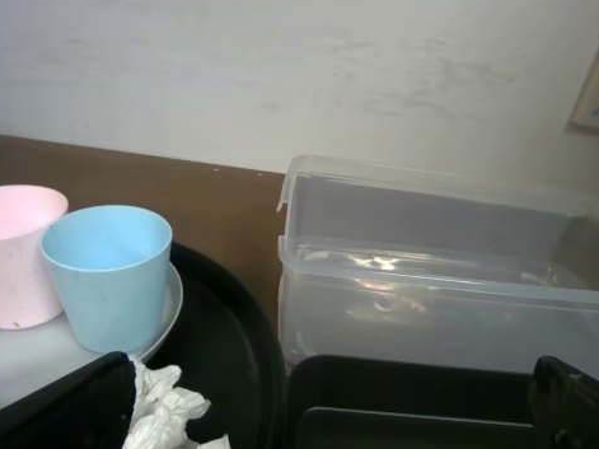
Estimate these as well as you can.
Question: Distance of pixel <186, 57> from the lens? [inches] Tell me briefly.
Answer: About 22.1 inches from the camera.

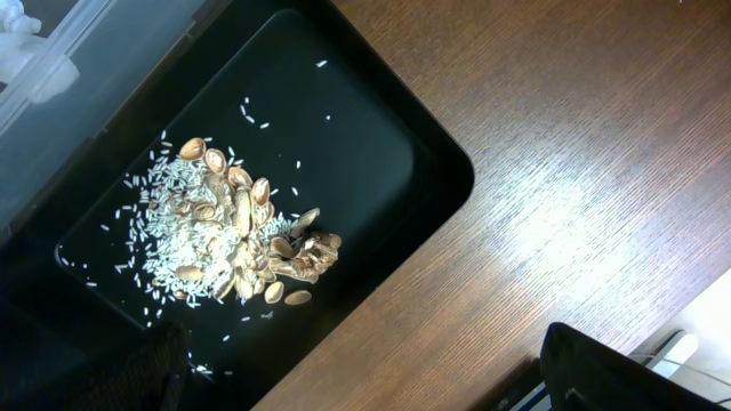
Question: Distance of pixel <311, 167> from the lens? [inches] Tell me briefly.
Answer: About 10.7 inches from the camera.

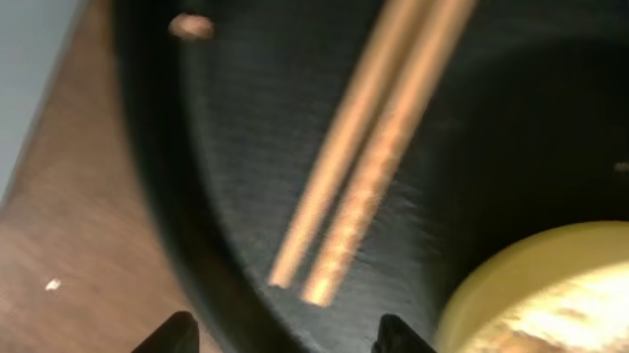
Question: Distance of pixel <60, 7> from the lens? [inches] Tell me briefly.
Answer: About 5.3 inches from the camera.

